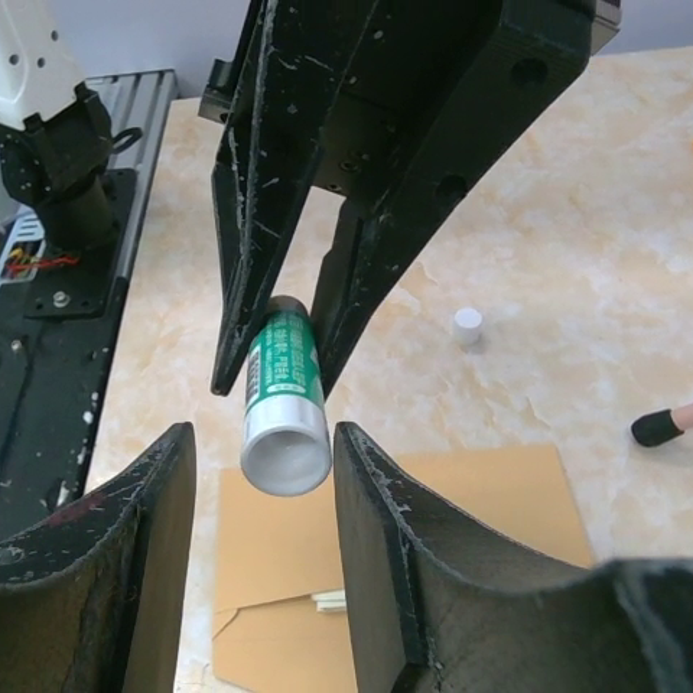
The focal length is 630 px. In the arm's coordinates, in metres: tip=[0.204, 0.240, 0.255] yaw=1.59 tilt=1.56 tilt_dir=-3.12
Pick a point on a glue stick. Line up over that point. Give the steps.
Glue stick: at (288, 454)
Going straight down, the gripper lands at: (309, 675)
Gap right in the picture ≈ 0.007 m (as if seen from straight overhead; perspective puts the point's pixel left of the landing spot)
Gap up in the picture ≈ -0.012 m (as if seen from straight overhead; perspective puts the point's pixel above the landing spot)
Picture right, in the arm's axes = (cos(yaw), sin(yaw)) = (cos(1.59), sin(1.59)) = (-0.019, 1.000)
Picture up, in the arm's axes = (-sin(yaw), cos(yaw)) = (-1.000, -0.019)
Move = gap right * picture right + gap up * picture up = 0.007 * (-0.019, 1.000) + (-0.012) * (-1.000, -0.019) = (0.012, 0.007) m
Target = tip + move = (0.204, 0.240) + (0.012, 0.007) = (0.216, 0.247) m
Length of the move = sqrt(0.012^2 + 0.007^2) = 0.014 m
Lined up already (within 0.02 m)? 0.014 < 0.02, so yes
